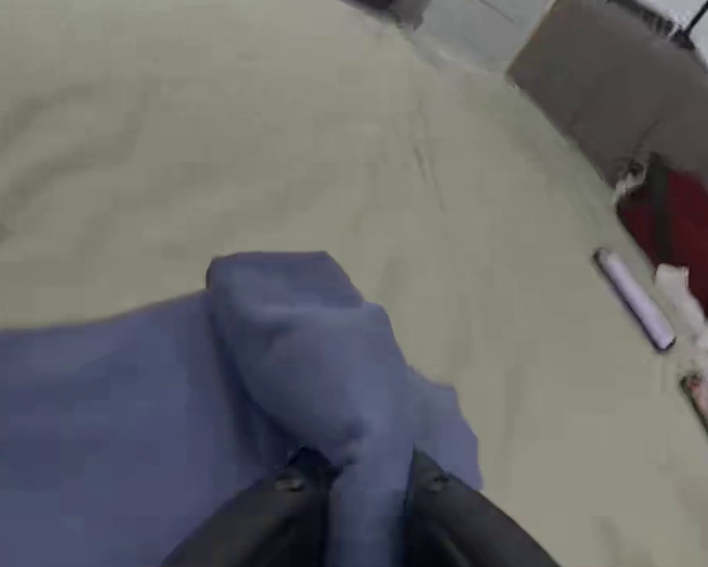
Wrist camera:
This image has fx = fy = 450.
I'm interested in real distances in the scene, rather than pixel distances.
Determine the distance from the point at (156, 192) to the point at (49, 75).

15.1 centimetres.

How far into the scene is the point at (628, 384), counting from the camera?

37.6 centimetres.

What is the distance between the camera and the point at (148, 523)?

12.3 centimetres.

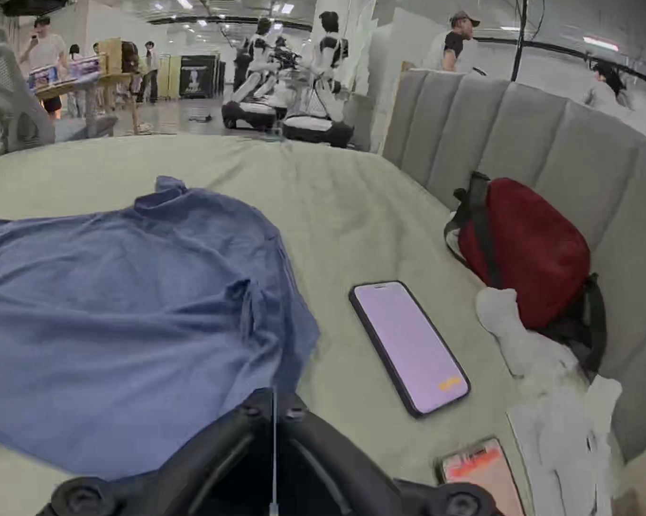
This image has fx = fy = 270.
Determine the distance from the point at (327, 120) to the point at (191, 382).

283.8 centimetres.

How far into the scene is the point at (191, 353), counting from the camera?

19.5 centimetres.

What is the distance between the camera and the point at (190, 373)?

17.9 centimetres.

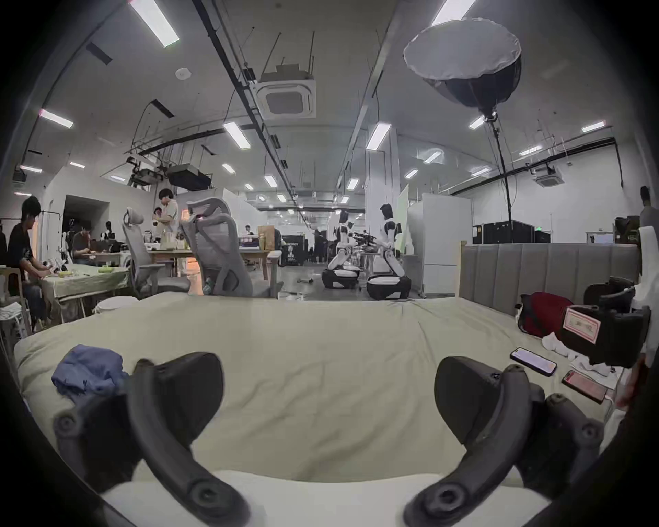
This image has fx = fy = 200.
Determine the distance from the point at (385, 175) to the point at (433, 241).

358.4 centimetres.

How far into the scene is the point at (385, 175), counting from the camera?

557.6 centimetres.

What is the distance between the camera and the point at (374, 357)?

48.0 centimetres.

